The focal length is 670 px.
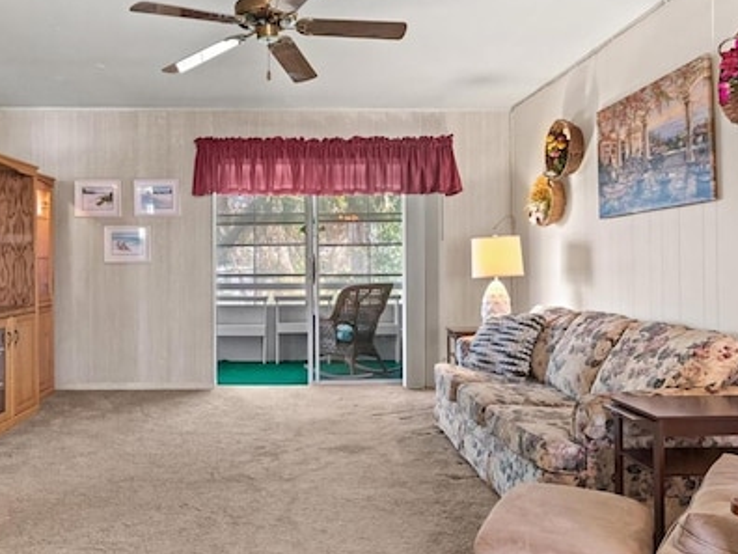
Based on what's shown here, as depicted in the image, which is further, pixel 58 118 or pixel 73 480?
pixel 58 118

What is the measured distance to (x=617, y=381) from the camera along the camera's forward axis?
11.4 ft

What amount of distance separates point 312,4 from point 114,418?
131 inches

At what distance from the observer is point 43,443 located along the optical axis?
14.1 ft

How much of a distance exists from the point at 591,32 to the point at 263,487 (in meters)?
3.34

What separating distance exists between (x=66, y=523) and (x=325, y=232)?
4.07 meters

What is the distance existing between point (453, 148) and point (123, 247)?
125 inches

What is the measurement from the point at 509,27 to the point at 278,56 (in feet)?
5.41

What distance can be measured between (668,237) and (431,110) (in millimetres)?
3008

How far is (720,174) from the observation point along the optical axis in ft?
11.0

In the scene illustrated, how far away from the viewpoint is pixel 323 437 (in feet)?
15.1

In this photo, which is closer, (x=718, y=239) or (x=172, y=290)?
(x=718, y=239)

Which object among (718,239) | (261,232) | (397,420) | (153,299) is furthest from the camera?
(261,232)

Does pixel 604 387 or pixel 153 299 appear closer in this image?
pixel 604 387

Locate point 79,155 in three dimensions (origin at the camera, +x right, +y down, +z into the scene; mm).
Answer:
(-2687, -1123, 5965)

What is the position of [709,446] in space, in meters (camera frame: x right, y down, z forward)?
(1.34, 0.67, 2.88)

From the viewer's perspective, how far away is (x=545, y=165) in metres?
5.45

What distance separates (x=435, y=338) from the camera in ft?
21.3

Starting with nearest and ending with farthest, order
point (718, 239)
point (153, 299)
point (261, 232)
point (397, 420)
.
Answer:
point (718, 239) < point (397, 420) < point (153, 299) < point (261, 232)

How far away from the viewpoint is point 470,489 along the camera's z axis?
362 centimetres

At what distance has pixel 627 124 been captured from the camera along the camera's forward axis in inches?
163

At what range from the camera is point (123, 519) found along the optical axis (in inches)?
122

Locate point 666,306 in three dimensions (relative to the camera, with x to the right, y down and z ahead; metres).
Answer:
(1.59, 0.16, 3.85)
